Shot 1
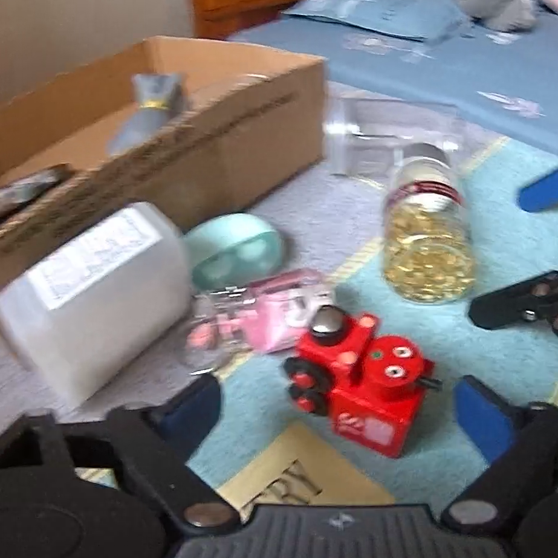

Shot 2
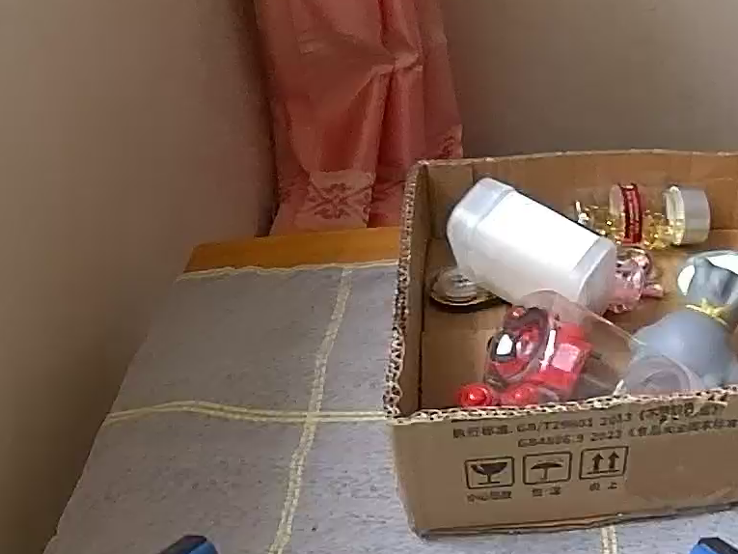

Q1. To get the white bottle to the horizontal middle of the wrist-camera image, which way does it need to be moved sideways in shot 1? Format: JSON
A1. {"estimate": "right"}

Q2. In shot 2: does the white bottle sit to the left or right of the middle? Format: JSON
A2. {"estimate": "right"}

